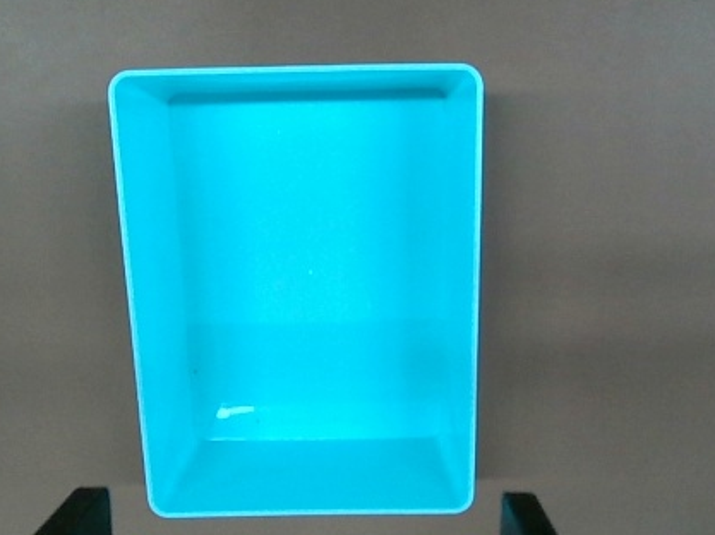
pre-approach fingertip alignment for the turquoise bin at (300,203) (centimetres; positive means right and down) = (-2.9, -6.6)
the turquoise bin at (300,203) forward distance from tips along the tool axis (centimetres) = 37.4
